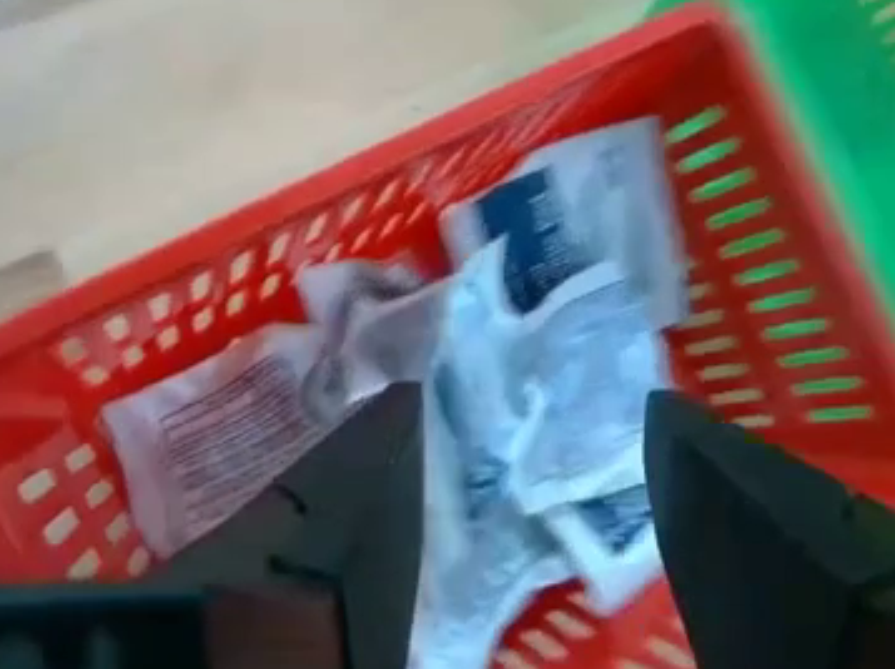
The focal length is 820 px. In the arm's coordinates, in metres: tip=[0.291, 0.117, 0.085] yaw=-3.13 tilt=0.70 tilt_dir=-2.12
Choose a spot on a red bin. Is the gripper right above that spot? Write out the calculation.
Red bin: pixel (38, 487)
Spot straight below the gripper: (375, 439)
Gap right in the image ≈ -0.063 m
Gap up in the image ≈ -0.008 m
Image right, in the arm's axes = (cos(yaw), sin(yaw)) = (cos(-3.13), sin(-3.13)) = (-1.000, -0.012)
Image up, in the arm's axes = (-sin(yaw), cos(yaw)) = (0.012, -1.000)
Move = gap right × image right + gap up × image up = -0.063 × (-1.000, -0.012) + (-0.008) × (0.012, -1.000) = (0.063, 0.009) m
New position = tip + move = (0.291, 0.117) + (0.063, 0.009) = (0.354, 0.126) m
Distance to move = √(0.063² + 0.009²) = 0.064 m
Lined up (within 0.02 m)? 0.064 ≥ 0.02, so no
